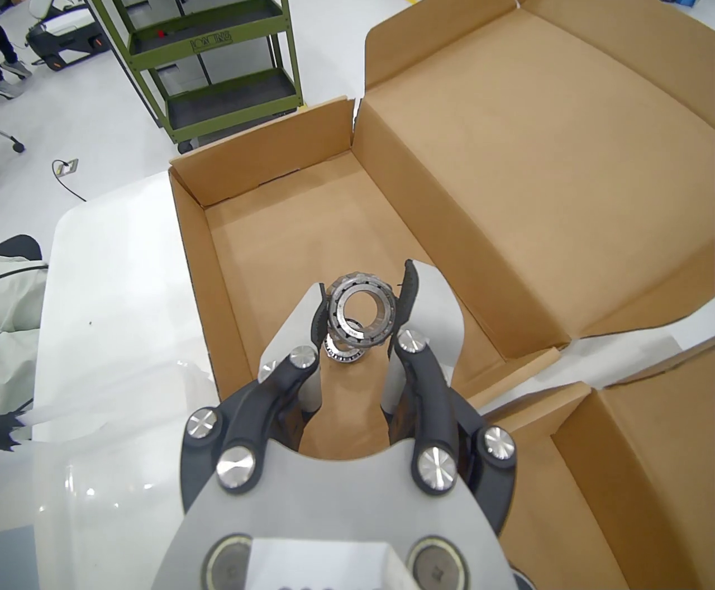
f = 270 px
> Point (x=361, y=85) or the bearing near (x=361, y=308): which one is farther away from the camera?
Point (x=361, y=85).
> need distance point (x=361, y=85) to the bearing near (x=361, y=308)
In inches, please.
63.2 inches.
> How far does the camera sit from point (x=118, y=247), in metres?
0.310 metres.
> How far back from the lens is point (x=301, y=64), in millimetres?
1562 millimetres.
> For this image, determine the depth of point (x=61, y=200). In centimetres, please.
123.3 centimetres.
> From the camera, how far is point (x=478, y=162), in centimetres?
21.7 centimetres.
